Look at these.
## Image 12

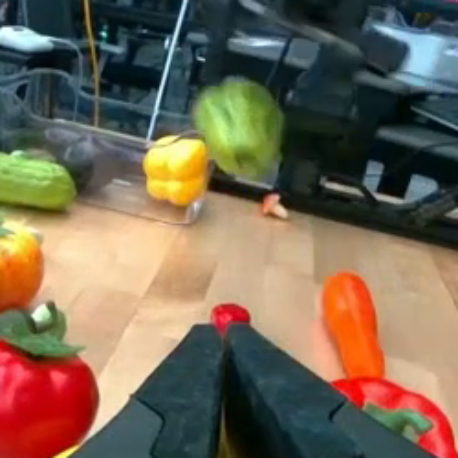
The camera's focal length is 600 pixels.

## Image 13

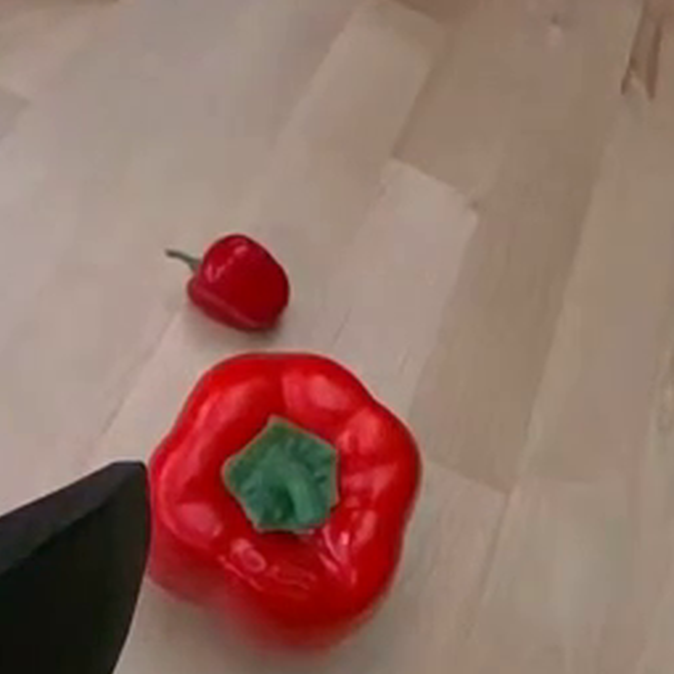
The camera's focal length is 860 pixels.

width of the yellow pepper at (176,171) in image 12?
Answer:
Roughly 7.0 centimeters.
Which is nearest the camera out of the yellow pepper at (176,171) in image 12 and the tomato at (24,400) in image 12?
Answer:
It looks like the tomato is nearer.
